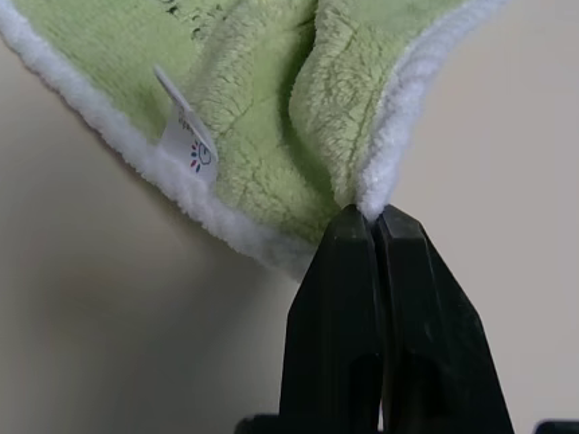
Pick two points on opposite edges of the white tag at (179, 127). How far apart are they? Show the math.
True span ≈ 1.3 cm
Edge pixels: (159, 143), (195, 115)
Apparent span = √((195 − 159)² + (143 − 115)²) = 46 px
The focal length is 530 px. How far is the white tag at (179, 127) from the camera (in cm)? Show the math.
Distance from the camera = focal length × true span / apparent span = 530 × 1.3 / 46 = 15.0 cm
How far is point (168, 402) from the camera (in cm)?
16.6
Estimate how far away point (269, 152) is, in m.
0.148
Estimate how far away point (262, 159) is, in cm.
14.7
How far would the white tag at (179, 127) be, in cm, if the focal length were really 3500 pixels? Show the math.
Distance from the camera = focal length × true span / apparent span = 3500 × 1.3 / 46 = 98.9 cm
